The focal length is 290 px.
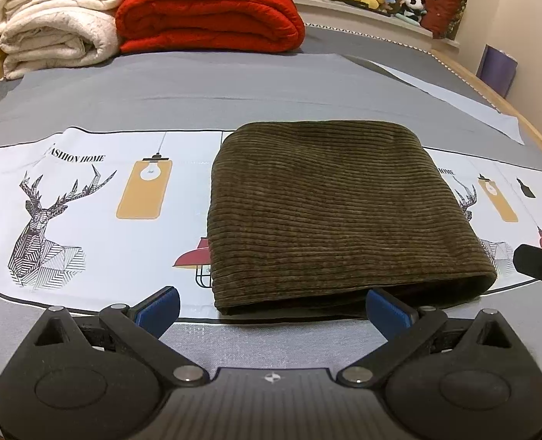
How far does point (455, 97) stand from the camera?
739mm

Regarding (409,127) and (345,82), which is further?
(345,82)

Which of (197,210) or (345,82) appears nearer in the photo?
(197,210)

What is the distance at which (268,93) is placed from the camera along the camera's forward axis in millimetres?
559

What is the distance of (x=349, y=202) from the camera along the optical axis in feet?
0.951

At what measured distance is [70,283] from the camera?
0.244m

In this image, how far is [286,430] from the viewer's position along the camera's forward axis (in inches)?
1.70

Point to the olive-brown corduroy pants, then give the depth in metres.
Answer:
(337,209), 0.279 metres

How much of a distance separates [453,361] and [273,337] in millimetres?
199

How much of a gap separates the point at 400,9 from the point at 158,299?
177.3 cm

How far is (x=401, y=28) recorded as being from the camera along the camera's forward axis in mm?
1100

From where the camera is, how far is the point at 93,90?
1.757ft

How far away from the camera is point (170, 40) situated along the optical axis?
0.682 m

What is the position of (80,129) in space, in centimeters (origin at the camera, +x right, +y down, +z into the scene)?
(-33.7, -15.9, 40.9)

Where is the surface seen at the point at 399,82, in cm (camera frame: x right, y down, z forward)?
(38.7, -41.7, 73.2)

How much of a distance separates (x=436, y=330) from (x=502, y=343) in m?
0.026

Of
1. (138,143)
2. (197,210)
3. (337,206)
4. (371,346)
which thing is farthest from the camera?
(138,143)

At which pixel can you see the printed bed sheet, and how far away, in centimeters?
(89, 202), 31.9 centimeters

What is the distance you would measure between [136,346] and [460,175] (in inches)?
22.04
